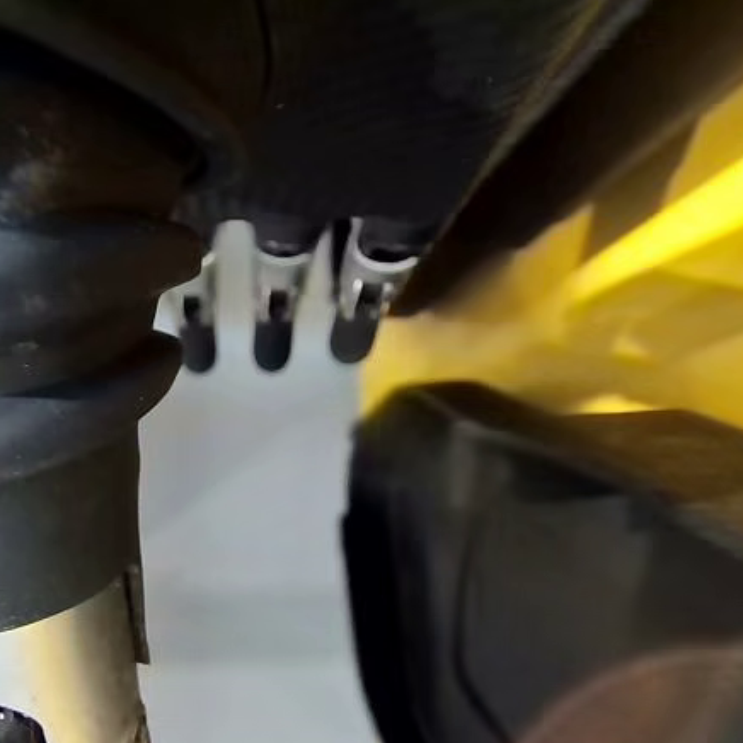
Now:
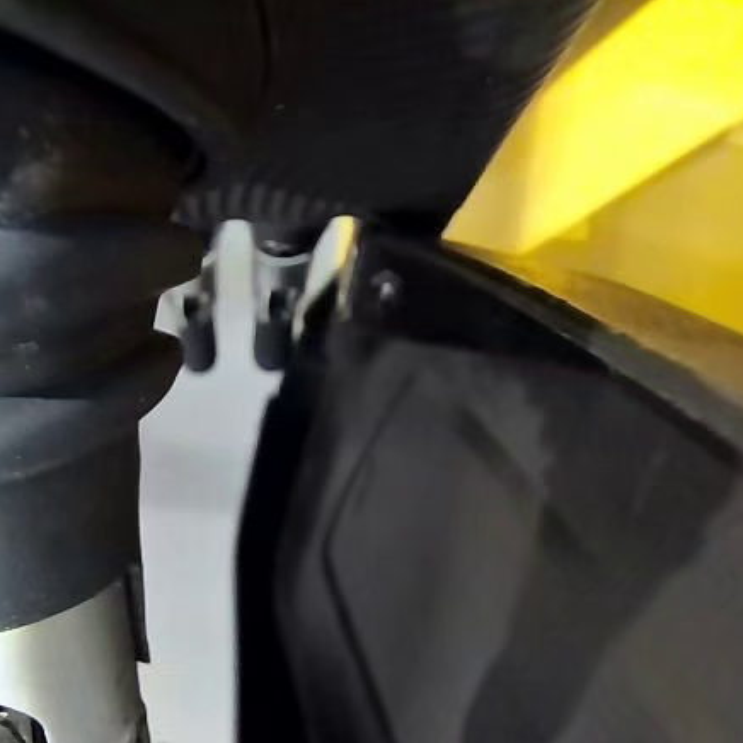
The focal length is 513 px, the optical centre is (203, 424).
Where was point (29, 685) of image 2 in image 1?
moved
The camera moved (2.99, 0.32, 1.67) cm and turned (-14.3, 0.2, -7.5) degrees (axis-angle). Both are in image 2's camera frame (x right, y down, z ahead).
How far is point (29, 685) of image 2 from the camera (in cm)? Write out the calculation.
Match in image 1: it moved, so can't triangulate
Depth by eye ≈ 7.2 cm
